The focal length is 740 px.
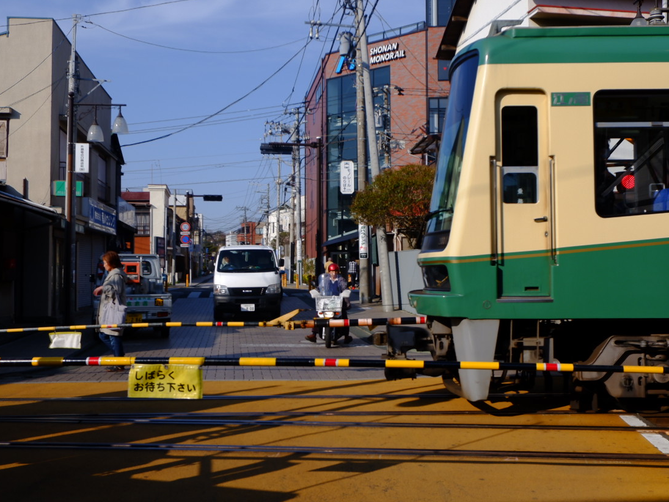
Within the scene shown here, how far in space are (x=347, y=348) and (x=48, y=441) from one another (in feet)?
27.3

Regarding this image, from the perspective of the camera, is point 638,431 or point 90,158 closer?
point 638,431

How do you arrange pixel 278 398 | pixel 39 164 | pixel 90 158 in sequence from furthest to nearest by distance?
pixel 90 158, pixel 39 164, pixel 278 398

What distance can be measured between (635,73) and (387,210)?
53.4ft

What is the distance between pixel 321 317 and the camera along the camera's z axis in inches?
585

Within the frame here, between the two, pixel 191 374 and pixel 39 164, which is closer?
pixel 191 374

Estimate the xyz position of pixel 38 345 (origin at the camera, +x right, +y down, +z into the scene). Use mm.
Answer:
(-6022, 1914, 15419)

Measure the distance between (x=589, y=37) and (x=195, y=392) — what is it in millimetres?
4724

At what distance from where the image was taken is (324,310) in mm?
15120

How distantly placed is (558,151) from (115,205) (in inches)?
1212

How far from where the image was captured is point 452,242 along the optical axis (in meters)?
6.83

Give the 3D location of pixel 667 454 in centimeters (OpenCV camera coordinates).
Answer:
(282, 172, 616)

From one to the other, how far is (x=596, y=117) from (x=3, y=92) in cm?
1903

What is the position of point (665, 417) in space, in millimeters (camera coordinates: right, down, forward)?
(3458, 1737, 7607)

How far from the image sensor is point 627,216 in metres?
6.60

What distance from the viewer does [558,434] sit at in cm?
689

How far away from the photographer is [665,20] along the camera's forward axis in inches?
327

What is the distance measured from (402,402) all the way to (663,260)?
3350 mm

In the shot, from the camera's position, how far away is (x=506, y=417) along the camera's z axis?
7606 mm

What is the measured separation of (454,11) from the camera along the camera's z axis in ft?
80.5

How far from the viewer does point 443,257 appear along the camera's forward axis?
696cm

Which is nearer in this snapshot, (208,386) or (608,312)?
(608,312)

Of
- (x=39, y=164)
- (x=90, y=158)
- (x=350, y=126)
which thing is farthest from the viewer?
(x=350, y=126)
